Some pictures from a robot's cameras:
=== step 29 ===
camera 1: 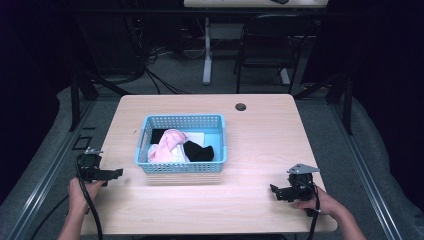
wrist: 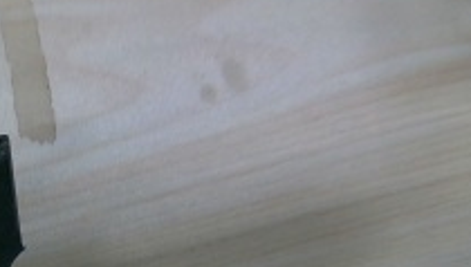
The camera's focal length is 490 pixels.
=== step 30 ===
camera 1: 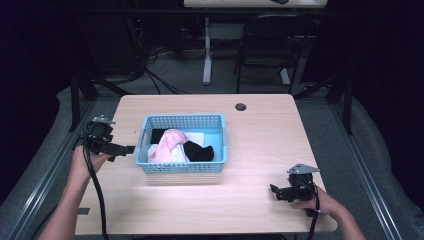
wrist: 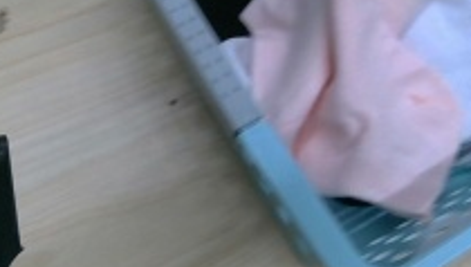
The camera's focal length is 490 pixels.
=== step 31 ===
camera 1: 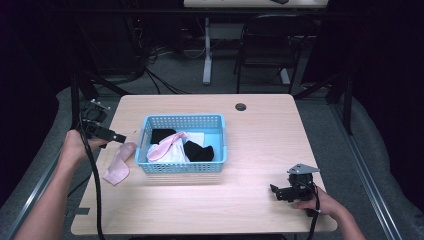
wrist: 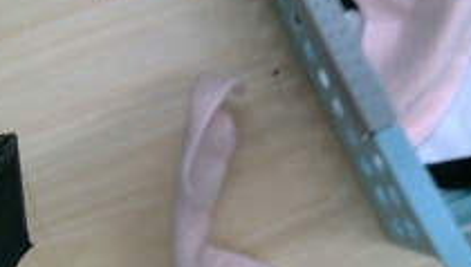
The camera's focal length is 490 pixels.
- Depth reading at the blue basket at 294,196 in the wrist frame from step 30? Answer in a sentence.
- It's about 6.0 inches away.
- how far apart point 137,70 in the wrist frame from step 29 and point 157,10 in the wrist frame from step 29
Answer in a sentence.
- The distance is about 0.8 inches.
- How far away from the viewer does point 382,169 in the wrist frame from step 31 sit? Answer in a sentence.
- Point 382,169 in the wrist frame from step 31 sits about 8.4 inches away.
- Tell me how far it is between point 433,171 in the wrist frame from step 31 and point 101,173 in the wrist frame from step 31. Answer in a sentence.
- They're about 6.4 inches apart.
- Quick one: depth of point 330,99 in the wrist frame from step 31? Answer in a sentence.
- I'd estimate 9.3 inches.
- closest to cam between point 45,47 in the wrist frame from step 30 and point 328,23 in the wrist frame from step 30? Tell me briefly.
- Point 328,23 in the wrist frame from step 30, I think.
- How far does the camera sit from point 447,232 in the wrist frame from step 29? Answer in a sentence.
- The camera is 5.0 inches from point 447,232 in the wrist frame from step 29.
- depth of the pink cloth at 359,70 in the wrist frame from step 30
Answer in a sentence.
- The camera is 8.2 inches from the pink cloth at 359,70 in the wrist frame from step 30.
